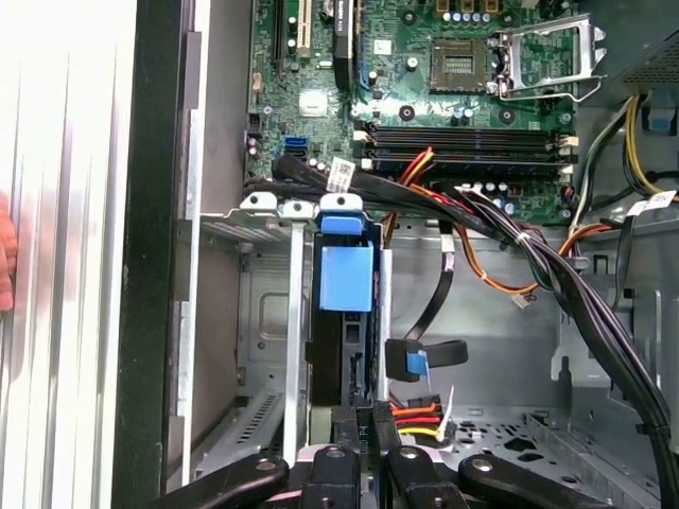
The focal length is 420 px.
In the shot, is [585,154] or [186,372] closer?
[186,372]

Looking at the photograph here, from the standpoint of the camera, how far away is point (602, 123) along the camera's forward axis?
319 millimetres

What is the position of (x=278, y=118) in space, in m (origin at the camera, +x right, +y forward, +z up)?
(-0.045, 0.318, 0.106)

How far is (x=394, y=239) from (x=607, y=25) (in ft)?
0.674

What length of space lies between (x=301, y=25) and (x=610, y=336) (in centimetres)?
28.1

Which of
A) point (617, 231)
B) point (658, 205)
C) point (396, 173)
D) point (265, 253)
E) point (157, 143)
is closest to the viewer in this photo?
point (157, 143)

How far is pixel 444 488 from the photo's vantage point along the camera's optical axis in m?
0.090

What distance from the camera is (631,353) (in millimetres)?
205

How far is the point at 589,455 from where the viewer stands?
257 millimetres

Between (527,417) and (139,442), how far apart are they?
0.873 feet

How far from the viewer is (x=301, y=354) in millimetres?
177

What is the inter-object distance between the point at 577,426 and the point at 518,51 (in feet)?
0.909

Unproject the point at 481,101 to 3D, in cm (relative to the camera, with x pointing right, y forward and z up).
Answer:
(10.8, 31.5, 11.8)

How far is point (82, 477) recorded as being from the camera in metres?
0.332

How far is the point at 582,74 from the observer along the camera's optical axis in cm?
29.0

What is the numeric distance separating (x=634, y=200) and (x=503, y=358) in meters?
0.154

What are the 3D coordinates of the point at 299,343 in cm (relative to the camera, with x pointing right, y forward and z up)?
(-1.6, 17.5, -3.5)

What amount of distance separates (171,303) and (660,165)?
0.360m

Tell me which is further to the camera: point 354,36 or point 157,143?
point 354,36

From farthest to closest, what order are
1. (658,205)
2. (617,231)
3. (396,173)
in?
(396,173)
(617,231)
(658,205)

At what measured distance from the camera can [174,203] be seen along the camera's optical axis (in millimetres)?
160

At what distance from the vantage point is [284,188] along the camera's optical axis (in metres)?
0.263

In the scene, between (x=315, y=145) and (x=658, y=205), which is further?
(x=315, y=145)
